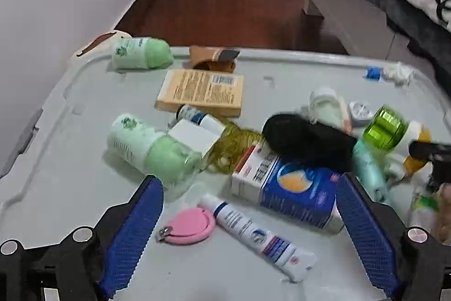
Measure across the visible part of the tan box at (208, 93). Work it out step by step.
Real span ≈ 10.7 cm
Edge pixels: (161, 88), (242, 97)
Apparent span = √((242 - 161)² + (97 - 88)²) = 81 px
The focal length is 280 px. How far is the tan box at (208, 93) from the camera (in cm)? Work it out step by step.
Depth = focal length · real span / apparent span = 280 · 10.7 / 81 = 37.0 cm
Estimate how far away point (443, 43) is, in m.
0.425
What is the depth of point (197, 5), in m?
1.580
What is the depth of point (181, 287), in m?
0.191
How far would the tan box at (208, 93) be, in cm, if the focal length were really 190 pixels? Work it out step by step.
Depth = focal length · real span / apparent span = 190 · 10.7 / 81 = 25.1 cm
